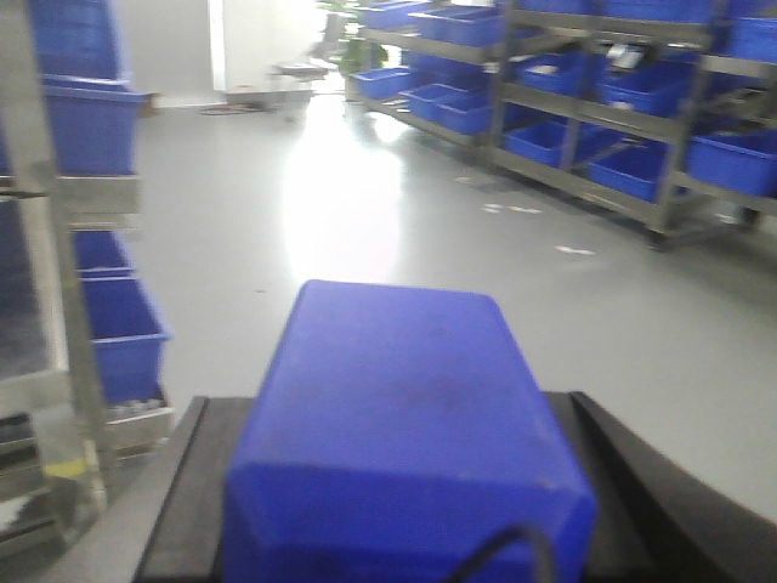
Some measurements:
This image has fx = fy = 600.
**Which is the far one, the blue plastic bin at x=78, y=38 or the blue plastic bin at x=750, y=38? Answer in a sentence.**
It's the blue plastic bin at x=750, y=38.

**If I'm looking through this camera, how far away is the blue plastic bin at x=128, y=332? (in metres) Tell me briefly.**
Approximately 1.519 m.

